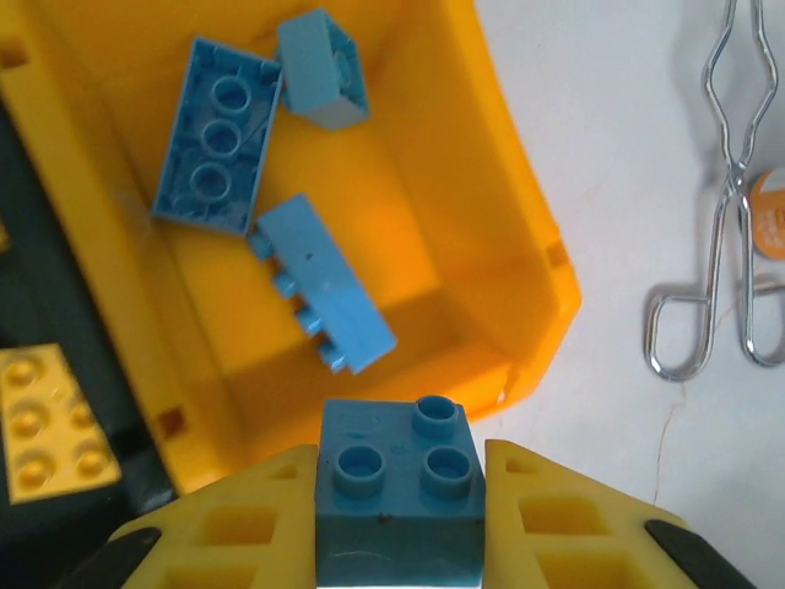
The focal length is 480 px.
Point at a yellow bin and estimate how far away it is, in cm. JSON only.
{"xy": [426, 195], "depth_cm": 18.9}
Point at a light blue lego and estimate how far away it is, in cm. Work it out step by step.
Location: (209, 187)
Endpoints: (199, 224), (241, 53)
Span in pixels = sqrt((241 - 199)^2 + (224 - 53)^2) = 176 px
Actual span: about 6.3 cm
Distance = focal length * actual span / span in pixels = 480 * 6.3 / 176 = 17.2 cm
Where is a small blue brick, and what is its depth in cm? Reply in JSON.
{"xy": [317, 55], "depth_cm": 16.7}
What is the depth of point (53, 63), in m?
0.11
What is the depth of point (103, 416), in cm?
10.8
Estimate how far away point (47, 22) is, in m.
0.12
